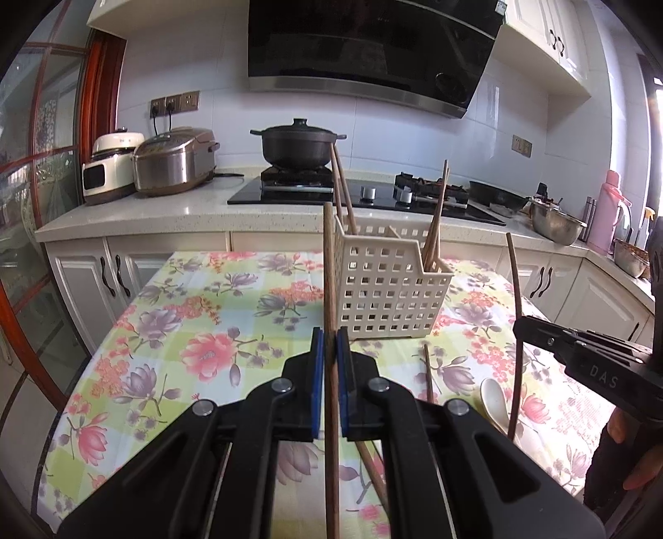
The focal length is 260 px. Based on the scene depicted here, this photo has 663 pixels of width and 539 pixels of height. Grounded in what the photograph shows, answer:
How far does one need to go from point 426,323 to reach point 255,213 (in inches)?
15.07

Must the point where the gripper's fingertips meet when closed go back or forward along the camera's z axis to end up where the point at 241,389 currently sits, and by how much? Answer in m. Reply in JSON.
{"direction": "forward", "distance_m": 0.118}

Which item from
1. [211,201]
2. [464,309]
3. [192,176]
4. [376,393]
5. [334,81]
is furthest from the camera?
[334,81]

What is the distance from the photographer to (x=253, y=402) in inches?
2.76

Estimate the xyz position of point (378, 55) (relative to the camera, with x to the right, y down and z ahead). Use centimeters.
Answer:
(17.3, -78.4, 66.5)

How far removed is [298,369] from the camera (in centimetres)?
9.3

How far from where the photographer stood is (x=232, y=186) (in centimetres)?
76.2

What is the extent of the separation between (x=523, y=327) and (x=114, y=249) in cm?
82.3

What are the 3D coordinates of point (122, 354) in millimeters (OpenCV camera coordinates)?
(-285, 111, 251)

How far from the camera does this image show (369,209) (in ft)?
1.92

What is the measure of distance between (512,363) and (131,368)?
53.1cm

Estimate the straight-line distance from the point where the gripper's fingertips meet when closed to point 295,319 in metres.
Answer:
0.24

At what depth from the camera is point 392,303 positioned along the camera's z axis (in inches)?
12.12

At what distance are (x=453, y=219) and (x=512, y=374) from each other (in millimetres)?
435

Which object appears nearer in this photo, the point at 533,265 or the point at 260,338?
the point at 260,338

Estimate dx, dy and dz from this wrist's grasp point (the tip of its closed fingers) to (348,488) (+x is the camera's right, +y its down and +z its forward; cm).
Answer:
(1.5, 15.1, 3.2)

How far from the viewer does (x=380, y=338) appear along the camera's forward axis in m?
0.34

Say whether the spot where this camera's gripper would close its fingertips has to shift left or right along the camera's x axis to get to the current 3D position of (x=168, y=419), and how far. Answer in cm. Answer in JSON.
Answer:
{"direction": "left", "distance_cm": 16.8}

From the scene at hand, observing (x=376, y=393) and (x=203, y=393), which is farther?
(x=203, y=393)

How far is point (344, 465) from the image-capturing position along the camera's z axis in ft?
0.60

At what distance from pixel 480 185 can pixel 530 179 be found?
0.57 meters

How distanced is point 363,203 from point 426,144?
683 millimetres

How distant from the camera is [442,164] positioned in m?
1.06

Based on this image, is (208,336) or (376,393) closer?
(376,393)

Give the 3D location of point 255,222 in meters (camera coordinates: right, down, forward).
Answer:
(-0.157, -0.104, 0.508)

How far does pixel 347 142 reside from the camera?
0.99 meters

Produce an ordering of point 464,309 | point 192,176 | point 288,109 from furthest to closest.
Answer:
point 288,109, point 192,176, point 464,309
